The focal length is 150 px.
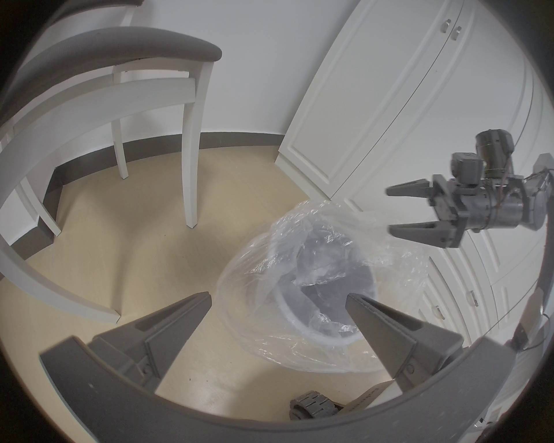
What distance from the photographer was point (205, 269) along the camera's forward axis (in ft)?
1.21

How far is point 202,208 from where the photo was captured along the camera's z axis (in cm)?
48.1

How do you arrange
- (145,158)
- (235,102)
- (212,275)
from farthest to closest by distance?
(235,102), (145,158), (212,275)

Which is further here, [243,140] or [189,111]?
[243,140]

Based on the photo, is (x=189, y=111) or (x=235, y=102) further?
(x=235, y=102)

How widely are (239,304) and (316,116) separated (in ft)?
2.55

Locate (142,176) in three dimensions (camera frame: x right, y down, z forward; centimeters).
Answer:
(-52.4, -17.7, 44.3)

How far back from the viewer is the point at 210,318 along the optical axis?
299 mm

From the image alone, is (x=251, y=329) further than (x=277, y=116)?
No

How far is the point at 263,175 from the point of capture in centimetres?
74.1

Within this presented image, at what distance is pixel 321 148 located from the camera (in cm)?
62.4

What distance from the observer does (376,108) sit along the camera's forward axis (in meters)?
0.40

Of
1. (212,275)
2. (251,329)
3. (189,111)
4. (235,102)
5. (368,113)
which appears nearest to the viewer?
(189,111)

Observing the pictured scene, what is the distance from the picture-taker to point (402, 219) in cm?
47.5

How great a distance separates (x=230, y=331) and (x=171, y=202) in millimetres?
437

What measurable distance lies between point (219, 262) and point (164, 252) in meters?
0.16

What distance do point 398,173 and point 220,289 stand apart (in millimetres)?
697

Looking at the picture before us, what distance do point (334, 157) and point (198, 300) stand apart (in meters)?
0.68

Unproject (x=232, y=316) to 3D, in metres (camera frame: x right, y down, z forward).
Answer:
(-0.109, 0.237, 0.323)

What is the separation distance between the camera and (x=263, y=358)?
0.28 m

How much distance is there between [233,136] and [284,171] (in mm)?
353

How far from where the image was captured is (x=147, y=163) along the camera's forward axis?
0.48 metres

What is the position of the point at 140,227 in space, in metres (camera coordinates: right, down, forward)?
(-0.404, 0.018, 0.346)
